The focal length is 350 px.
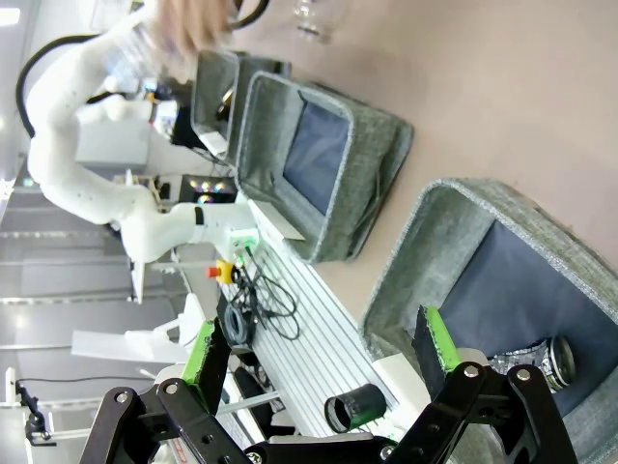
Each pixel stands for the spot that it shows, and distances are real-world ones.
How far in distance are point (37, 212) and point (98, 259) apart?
1238 mm

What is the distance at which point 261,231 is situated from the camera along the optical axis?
102.1 centimetres

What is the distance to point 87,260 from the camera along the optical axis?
4.13 meters

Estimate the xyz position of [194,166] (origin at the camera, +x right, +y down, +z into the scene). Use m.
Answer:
(-1.311, -0.823, 3.845)

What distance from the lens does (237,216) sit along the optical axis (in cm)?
102.3

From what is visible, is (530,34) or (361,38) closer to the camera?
(530,34)

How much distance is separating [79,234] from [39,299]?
1.13m

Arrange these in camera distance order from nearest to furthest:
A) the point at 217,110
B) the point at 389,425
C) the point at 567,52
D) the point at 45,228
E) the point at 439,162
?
1. the point at 567,52
2. the point at 439,162
3. the point at 389,425
4. the point at 217,110
5. the point at 45,228

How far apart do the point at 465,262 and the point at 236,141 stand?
495mm

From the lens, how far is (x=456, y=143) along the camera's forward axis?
386 mm

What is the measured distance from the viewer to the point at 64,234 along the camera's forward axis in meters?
4.09

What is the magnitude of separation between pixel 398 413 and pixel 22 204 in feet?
17.87

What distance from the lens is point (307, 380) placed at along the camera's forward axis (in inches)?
34.34

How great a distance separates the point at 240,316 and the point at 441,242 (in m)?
0.82

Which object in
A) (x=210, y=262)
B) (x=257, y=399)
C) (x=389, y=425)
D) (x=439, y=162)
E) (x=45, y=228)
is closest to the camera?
(x=439, y=162)

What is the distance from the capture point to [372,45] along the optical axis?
483 millimetres

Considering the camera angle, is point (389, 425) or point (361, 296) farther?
point (389, 425)

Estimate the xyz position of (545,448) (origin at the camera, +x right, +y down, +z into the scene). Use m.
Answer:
(0.060, 0.053, 0.063)

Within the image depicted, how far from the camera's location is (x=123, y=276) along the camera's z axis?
429.9 centimetres

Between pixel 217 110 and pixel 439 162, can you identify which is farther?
pixel 217 110

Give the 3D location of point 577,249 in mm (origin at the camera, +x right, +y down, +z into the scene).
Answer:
(228, 9, 238)

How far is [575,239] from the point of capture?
277mm

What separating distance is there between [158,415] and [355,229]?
417 mm
